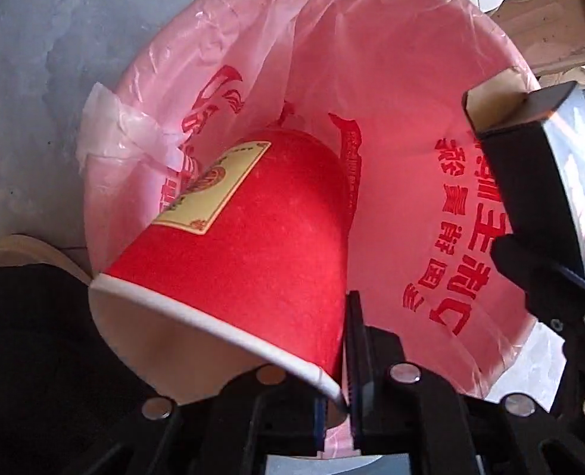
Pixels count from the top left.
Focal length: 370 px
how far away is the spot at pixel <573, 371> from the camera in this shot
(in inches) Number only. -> 3.0
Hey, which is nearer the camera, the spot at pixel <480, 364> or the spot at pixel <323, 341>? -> spot at pixel <323, 341>
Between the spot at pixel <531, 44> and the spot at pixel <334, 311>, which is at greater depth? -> spot at pixel <531, 44>
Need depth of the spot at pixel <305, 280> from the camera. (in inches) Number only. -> 3.4
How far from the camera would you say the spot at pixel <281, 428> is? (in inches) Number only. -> 2.6
